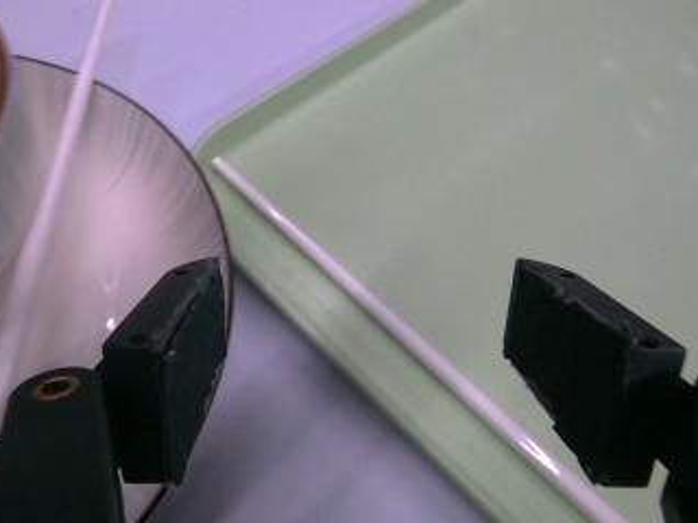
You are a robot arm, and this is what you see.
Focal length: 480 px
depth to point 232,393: 15.3 centimeters
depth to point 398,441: 15.6 centimeters
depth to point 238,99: 21.0 centimeters
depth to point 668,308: 20.0 centimeters
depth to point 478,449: 15.8 centimeters
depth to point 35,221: 15.8 centimeters
